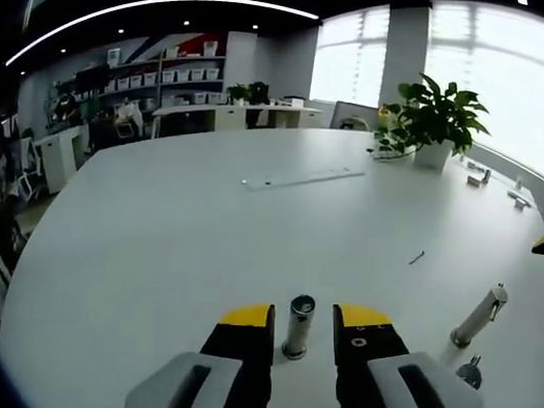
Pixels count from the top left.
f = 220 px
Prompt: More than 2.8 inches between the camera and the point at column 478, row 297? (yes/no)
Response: Yes

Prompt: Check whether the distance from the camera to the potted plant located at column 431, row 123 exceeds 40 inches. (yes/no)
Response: No

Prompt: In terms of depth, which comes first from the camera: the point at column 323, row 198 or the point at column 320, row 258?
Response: The point at column 320, row 258

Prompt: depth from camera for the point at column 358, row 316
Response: 3.5 inches

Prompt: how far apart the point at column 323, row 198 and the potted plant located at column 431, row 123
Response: 22.9 inches

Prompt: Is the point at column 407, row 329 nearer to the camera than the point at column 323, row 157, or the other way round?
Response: The point at column 407, row 329

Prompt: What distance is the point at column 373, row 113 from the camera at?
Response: 71.5 inches

